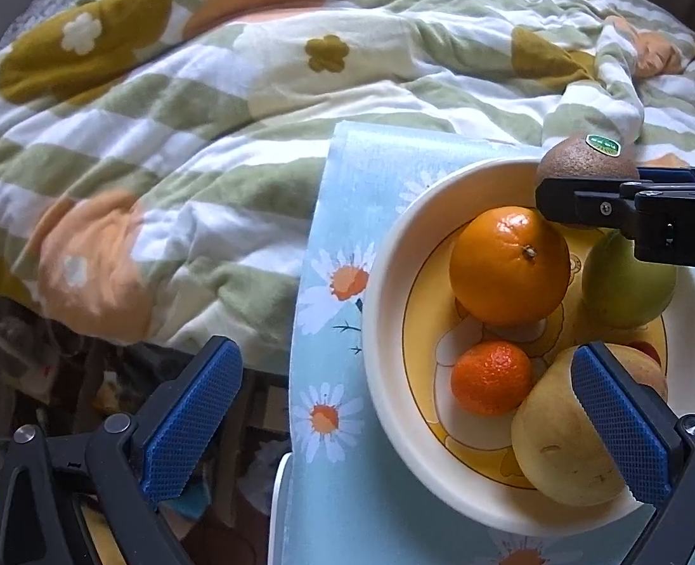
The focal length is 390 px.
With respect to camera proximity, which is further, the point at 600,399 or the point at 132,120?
the point at 132,120

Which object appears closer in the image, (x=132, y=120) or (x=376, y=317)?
(x=376, y=317)

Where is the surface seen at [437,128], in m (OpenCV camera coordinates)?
(0.103, -0.180, 0.424)

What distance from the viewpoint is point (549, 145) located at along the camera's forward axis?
40.5 centimetres

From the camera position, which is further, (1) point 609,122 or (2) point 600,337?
(1) point 609,122

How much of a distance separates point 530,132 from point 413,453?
46.5 centimetres

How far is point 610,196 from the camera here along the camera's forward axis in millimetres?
110

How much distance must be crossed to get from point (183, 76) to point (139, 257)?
0.859ft

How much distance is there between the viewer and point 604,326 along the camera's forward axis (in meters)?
0.177

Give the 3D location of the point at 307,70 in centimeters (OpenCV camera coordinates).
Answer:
(-6.6, -30.0, 50.1)

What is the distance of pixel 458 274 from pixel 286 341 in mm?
251

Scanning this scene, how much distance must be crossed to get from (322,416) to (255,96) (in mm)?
458

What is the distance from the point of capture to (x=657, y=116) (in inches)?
20.26

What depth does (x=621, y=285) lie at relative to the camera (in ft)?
0.507

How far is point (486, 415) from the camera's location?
0.522ft

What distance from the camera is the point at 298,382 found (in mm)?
189

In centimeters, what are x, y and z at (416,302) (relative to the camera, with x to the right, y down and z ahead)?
(3.5, 1.0, 19.6)

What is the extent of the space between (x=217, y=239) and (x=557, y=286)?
0.341m

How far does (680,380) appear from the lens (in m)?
0.158

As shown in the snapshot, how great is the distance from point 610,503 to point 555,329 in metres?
0.100

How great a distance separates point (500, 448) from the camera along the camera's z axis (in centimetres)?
16.7

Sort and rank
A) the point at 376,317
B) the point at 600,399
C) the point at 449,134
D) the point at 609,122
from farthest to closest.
the point at 609,122 > the point at 449,134 > the point at 376,317 > the point at 600,399

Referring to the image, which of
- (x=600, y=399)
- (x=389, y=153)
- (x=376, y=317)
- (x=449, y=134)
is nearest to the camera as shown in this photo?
(x=600, y=399)
